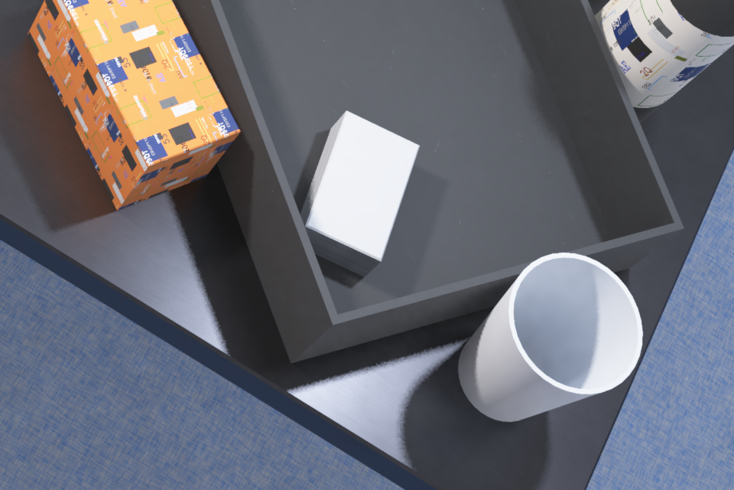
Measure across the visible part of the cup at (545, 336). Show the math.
True size ~ 8.4 cm
Edges: (523, 270), (568, 402)
Size in the image = sqrt((568 - 523)**2 + (402 - 270)**2) = 139 px
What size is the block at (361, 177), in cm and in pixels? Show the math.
True size ~ 9.3 cm
Edges: (332, 261), (380, 127)
Size in the image = sqrt((380 - 332)**2 + (261 - 127)**2) = 142 px
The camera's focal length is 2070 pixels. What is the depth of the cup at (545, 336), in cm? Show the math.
Distance = focal length * true size / size in the image = 2070 * 8.4 / 139 = 125.1 cm
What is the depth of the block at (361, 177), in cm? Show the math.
Distance = focal length * true size / size in the image = 2070 * 9.3 / 142 = 135.6 cm
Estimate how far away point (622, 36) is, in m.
1.354
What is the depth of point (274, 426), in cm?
208.8
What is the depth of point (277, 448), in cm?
208.1
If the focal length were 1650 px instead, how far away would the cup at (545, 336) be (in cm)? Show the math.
Distance = focal length * true size / size in the image = 1650 * 8.4 / 139 = 99.7 cm
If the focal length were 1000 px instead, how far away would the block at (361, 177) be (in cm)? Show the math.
Distance = focal length * true size / size in the image = 1000 * 9.3 / 142 = 65.5 cm
